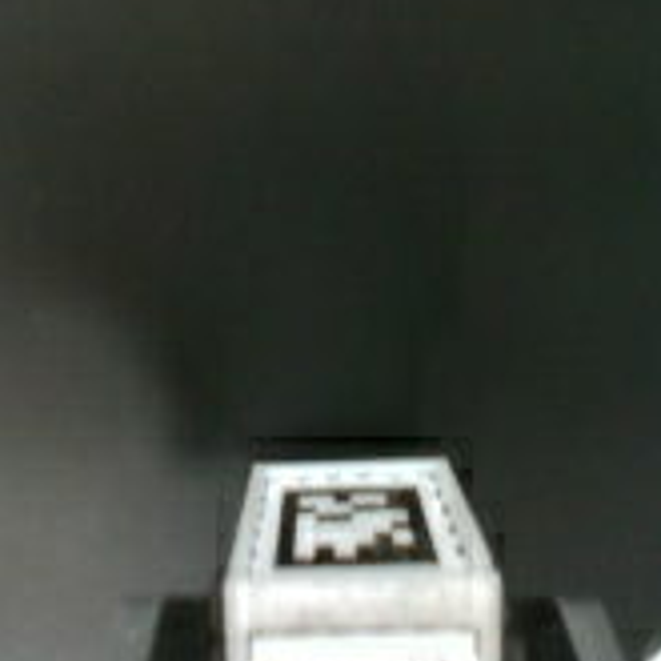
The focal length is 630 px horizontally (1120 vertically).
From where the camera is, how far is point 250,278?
9.9cm

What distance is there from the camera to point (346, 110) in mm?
98

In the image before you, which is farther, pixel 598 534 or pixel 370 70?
pixel 598 534

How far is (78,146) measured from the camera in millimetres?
91

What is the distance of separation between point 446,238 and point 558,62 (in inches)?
0.95

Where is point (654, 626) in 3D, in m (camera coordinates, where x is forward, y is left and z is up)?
(0.124, -0.062, -0.032)

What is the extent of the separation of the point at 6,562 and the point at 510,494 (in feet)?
0.28

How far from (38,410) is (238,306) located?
3.1 centimetres

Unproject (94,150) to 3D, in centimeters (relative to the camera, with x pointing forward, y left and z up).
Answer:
(9.2, 3.5, 1.5)

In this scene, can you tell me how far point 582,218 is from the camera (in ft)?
0.35

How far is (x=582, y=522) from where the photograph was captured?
0.385ft

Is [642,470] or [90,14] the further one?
[642,470]

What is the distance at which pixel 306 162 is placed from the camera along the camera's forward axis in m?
0.10

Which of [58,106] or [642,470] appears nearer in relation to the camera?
[58,106]

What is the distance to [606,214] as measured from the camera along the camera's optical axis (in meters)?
0.11

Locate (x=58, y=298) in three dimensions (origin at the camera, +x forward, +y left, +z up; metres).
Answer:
(0.094, 0.041, 0.003)

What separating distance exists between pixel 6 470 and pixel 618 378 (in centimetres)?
10.3

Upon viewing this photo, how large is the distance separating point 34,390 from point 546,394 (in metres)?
0.08

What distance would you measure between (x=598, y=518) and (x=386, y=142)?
0.187 ft

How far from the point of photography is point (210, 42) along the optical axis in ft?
0.30

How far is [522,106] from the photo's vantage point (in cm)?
10.3
